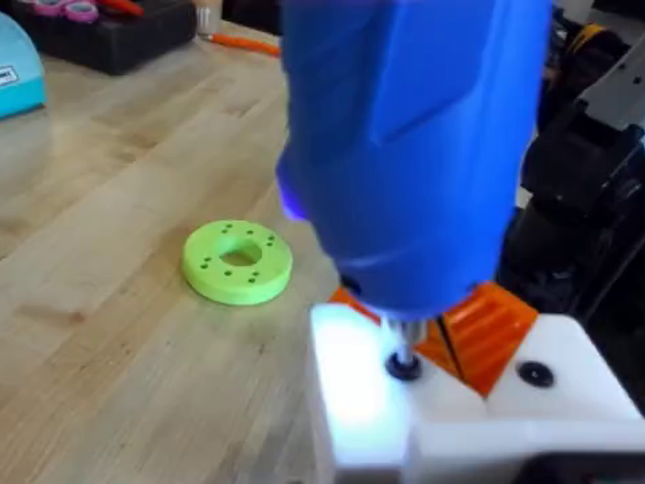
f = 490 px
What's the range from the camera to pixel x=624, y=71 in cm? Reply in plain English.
That's 39.0 centimetres.
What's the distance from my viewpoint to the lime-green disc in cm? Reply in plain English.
Maybe 39.9 centimetres.
